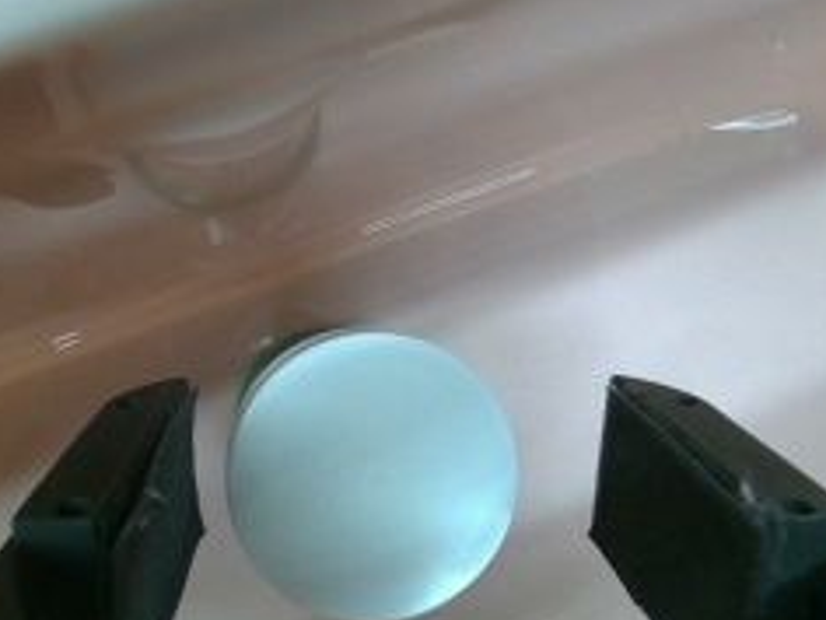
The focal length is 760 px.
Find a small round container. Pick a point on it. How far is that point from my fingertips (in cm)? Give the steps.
Where the fingertips would meet: at (390, 436), depth ~ 11.4 cm
Small round container: at (372, 443), depth ~ 10.2 cm
Ahead = object depth - fingertip depth = 10.2 - 11.4 = -1.2 cm
Right of the fingertips ~ -0.3 cm
Down from the fingertips ~ 0.0 cm
Straight-line distance = sqrt(ahead**2 + right**2 + down**2) = sqrt((-1.2)**2 + (-0.3)**2 + 0.0**2) = 1.2 cm
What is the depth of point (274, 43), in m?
0.145
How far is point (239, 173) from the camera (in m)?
0.148
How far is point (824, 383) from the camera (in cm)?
16.8
